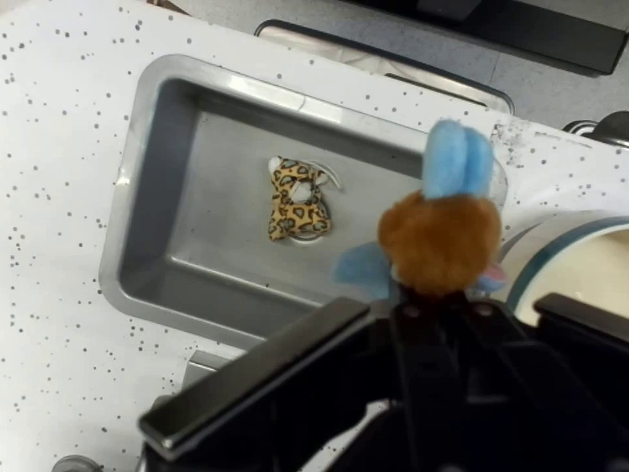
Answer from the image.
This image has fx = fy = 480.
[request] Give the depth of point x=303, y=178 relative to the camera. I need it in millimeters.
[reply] Its depth is about 364 mm.
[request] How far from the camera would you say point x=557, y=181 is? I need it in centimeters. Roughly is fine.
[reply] Depth: 31 cm.
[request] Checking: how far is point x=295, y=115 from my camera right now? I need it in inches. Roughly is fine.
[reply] It's roughly 13 in from the lens.
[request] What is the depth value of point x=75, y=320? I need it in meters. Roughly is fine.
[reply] I'd estimate 0.38 m.
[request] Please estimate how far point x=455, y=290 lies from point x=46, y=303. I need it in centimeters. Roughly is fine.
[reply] ~35 cm
